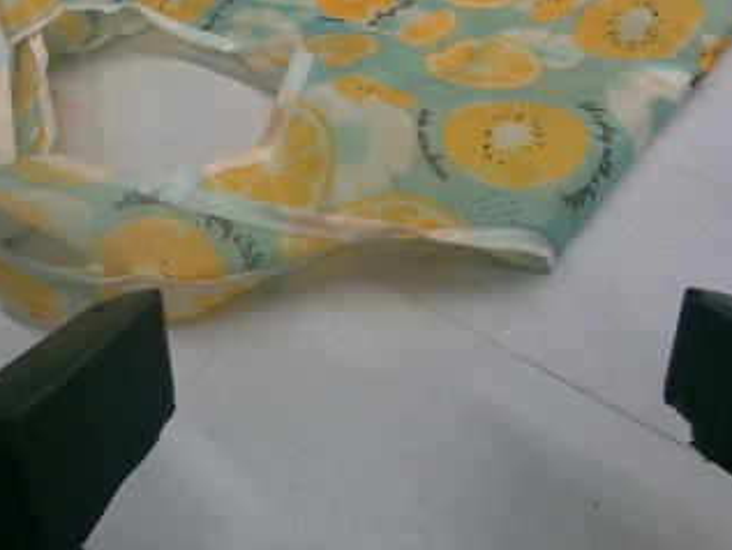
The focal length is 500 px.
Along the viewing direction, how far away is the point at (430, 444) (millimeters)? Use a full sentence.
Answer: The point at (430, 444) appears at a camera distance of 137 millimeters.
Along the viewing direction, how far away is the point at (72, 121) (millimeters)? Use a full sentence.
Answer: The point at (72, 121) appears at a camera distance of 240 millimeters.
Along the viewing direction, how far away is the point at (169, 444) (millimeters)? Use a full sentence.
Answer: The point at (169, 444) appears at a camera distance of 146 millimeters.
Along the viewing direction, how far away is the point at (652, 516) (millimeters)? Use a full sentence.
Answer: The point at (652, 516) appears at a camera distance of 121 millimeters.
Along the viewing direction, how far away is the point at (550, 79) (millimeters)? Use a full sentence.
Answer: The point at (550, 79) appears at a camera distance of 195 millimeters.
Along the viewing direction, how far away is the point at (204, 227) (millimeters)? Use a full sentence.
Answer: The point at (204, 227) appears at a camera distance of 151 millimeters.
